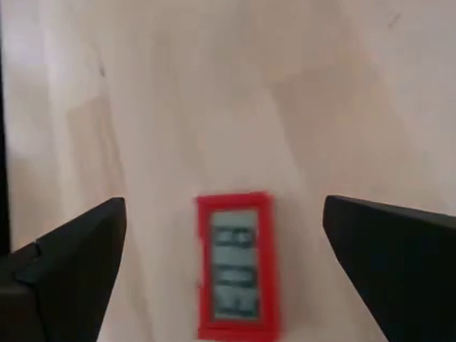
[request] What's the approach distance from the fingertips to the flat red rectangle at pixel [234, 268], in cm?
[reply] 2.9 cm
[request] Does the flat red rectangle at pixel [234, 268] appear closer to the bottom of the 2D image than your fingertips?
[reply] Yes
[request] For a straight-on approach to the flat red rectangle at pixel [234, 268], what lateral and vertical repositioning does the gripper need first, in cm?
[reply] Right by 0.7 cm and down by 4.5 cm
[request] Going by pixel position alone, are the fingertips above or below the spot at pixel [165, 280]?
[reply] Above
